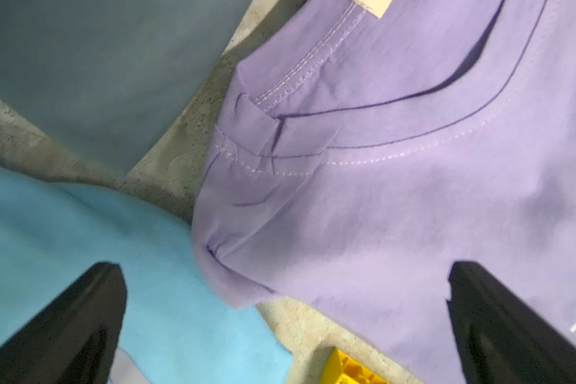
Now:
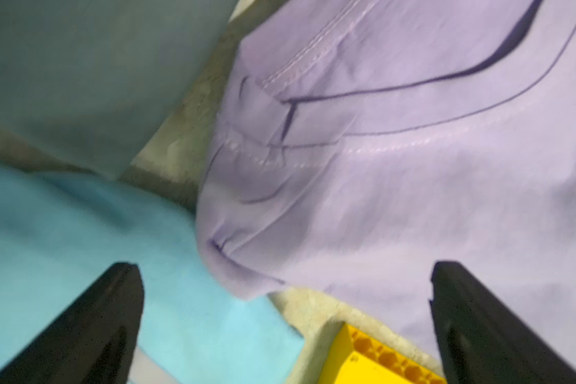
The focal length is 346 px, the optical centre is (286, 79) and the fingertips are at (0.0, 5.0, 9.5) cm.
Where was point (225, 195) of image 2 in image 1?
[220, 199]
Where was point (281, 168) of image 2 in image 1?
[271, 176]
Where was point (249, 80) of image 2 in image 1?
[244, 97]
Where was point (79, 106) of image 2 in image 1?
[98, 111]
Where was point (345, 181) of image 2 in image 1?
[329, 191]
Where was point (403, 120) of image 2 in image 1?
[379, 134]
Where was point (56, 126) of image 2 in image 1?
[76, 128]
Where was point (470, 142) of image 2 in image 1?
[441, 156]
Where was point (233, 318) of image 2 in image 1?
[223, 328]
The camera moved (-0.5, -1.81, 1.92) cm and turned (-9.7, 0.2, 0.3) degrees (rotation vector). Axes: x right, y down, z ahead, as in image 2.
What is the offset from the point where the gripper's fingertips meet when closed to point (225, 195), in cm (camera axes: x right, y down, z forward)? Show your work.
In image 1: (220, 199)
Lens distortion: small
With the camera's turn undone = (220, 199) rotated by (9.7, -0.2, -0.3) degrees = (222, 137)
Parallax in y = 137 - 195 = -58 px
Pixels from centre = 137 - 79 = 58 px
Depth = (focal length * move down - pixels from centre * move ahead) / parallax = (346 * (-1.81) - 58 * 1.92) / (-58) = (-626.26 - 111.36) / (-58) = -737.62 / (-58) = 12.7 cm
Right of the camera ≈ -2.2 cm
Down from the camera ≈ 4.0 cm
From the fingertips = (right, down, depth) - fingertips = (-2.2, 4.0, 12.7) - (0.0, 5.0, 9.5) = (-2.2, -1.0, 3.2) cm
Would closing now pinch that exact spot? no
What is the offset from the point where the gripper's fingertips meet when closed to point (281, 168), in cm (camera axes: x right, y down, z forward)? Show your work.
In image 1: (271, 176)
Lens distortion: small
With the camera's turn undone = (271, 176) rotated by (9.7, -0.2, -0.3) degrees = (271, 115)
Parallax in y = 115 - 168 = -53 px
Pixels from centre = 115 - 79 = 36 px
Depth = (focal length * move down - pixels from centre * move ahead) / parallax = (346 * (-1.81) - 36 * 1.92) / (-53) = (-626.26 - 69.12) / (-53) = -695.38 / (-53) = 13.1 cm
Right of the camera ≈ -0.2 cm
Down from the camera ≈ 3.2 cm
From the fingertips = (right, down, depth) - fingertips = (-0.2, 3.2, 13.1) - (0.0, 5.0, 9.5) = (-0.2, -1.8, 3.6) cm
Would closing now pinch that exact spot? no
